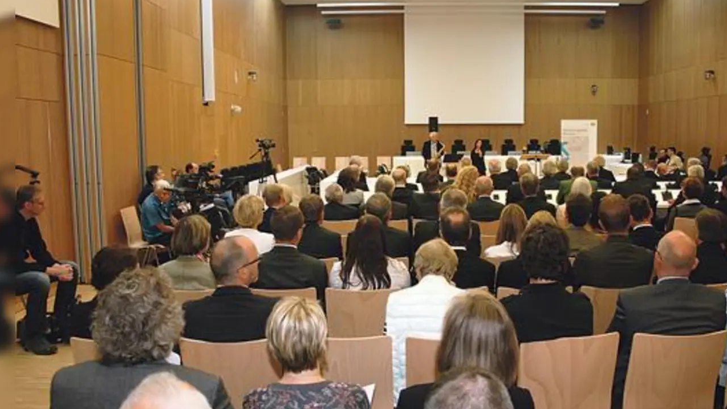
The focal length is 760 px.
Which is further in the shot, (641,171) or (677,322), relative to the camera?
(641,171)

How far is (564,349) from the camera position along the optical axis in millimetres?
3032

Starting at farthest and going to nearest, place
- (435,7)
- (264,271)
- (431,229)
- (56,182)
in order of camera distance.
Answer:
(435,7) > (56,182) > (431,229) > (264,271)

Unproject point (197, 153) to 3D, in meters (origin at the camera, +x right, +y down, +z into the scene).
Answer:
(-2.64, -0.81, 12.21)

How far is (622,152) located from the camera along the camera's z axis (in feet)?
64.7

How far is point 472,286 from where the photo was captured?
4.44 meters

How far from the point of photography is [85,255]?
27.2ft

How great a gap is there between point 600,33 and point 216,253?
18474mm

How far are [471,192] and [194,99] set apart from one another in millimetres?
6005

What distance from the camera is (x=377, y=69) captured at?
20.0 m

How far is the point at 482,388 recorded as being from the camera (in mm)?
1706

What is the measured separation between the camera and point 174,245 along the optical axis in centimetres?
442

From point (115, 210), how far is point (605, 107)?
14827 mm

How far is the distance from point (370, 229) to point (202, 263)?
99 centimetres

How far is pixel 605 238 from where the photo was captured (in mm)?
5335

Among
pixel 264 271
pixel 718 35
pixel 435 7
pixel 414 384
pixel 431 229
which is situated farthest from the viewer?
pixel 435 7

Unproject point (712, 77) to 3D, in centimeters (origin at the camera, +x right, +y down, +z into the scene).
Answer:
(717, -262, 1527)

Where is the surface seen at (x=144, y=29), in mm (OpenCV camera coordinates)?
(-2827, -2257, 9971)

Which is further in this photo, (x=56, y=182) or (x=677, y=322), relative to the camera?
(x=56, y=182)

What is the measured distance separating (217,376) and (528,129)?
18329 mm

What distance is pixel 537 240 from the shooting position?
11.3ft

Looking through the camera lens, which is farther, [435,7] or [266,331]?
[435,7]

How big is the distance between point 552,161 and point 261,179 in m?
4.54
